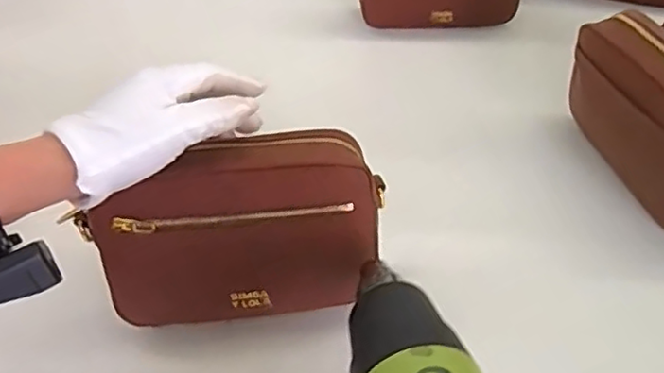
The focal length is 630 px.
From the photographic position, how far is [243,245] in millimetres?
439

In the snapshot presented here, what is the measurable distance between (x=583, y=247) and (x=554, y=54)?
27.9 centimetres

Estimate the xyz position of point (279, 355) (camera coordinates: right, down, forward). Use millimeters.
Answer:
(-38, 123, 459)

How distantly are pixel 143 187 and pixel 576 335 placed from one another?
331mm

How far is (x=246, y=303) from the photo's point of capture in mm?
458

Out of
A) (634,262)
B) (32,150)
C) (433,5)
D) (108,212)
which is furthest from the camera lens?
(433,5)

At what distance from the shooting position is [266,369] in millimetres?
452

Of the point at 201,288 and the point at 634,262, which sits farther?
the point at 634,262

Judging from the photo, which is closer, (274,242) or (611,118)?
(274,242)

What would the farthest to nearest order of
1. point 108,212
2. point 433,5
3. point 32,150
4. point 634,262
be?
point 433,5
point 634,262
point 108,212
point 32,150

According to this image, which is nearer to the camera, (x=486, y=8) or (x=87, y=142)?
(x=87, y=142)

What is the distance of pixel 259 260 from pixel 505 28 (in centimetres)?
47.2

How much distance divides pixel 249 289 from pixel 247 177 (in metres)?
0.09

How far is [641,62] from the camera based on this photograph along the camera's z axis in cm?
50.3

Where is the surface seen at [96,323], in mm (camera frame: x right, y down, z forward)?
(-173, 102, 483)

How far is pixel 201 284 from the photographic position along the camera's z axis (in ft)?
1.48

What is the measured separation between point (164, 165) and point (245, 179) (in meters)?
0.05

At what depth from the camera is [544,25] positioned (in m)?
0.76

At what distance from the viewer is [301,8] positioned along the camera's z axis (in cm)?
77.6

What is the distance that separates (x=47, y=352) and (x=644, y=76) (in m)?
0.51

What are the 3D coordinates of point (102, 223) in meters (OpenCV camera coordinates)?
(-0.148, 0.024, 0.425)

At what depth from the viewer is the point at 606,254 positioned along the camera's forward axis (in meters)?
0.52

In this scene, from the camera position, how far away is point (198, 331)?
0.47 m
